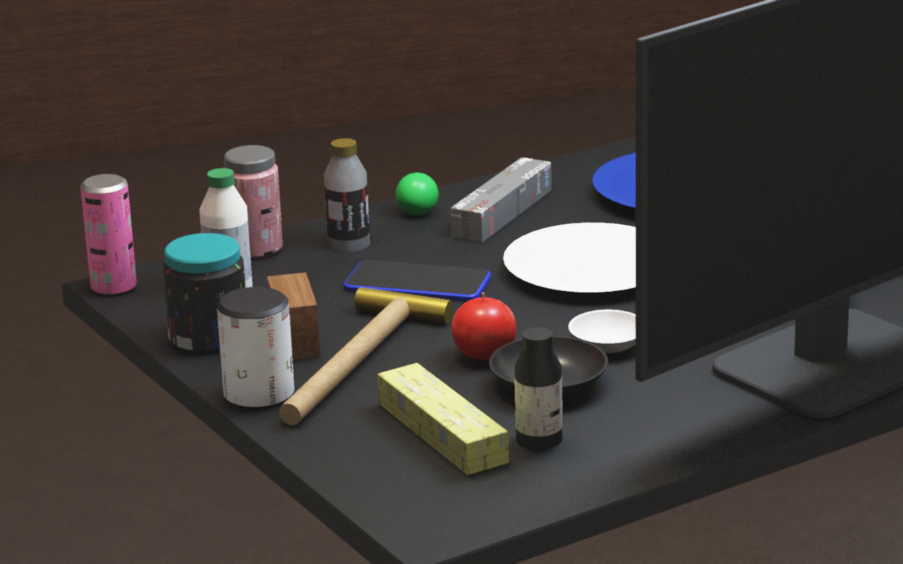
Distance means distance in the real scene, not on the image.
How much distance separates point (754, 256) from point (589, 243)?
468 millimetres

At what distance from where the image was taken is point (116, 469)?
4.277 m

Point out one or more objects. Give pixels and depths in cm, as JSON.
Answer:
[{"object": "jar", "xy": [258, 196], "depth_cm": 275.9}]

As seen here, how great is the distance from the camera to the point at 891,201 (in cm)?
245.8

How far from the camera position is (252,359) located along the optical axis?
240.5 centimetres

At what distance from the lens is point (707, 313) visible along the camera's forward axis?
7.625ft

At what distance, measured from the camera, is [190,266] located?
251.8 centimetres

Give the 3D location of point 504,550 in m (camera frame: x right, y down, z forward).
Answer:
(0.049, 0.250, 2.175)

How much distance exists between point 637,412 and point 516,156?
130.37 inches

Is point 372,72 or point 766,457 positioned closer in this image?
point 766,457

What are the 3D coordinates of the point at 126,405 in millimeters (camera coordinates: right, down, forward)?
(-625, 238, 4512)

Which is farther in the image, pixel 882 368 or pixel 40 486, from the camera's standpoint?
pixel 40 486

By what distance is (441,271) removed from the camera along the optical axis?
272.6 centimetres

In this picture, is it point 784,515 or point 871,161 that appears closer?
point 871,161

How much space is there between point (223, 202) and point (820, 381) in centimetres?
70.6

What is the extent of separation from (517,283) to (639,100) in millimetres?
565

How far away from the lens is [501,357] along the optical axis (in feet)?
8.141

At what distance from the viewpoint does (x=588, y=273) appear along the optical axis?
2.716 metres
